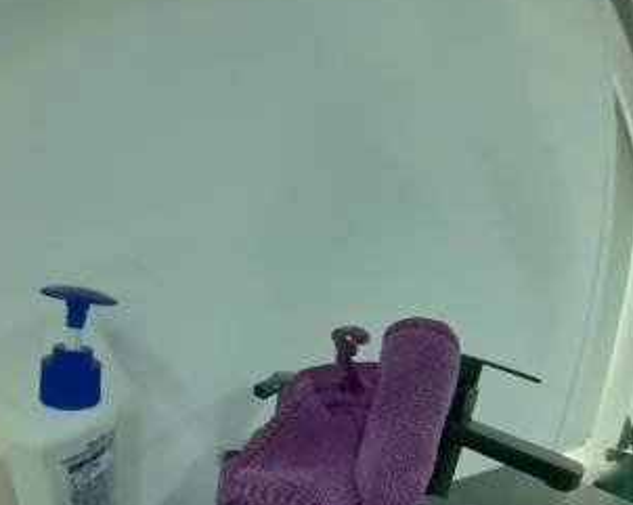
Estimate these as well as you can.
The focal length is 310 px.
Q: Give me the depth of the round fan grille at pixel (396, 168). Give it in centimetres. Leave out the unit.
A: Not in this picture.
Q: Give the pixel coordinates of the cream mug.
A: No cream mug in this image.
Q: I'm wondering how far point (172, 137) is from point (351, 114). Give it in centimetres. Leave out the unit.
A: 14.3
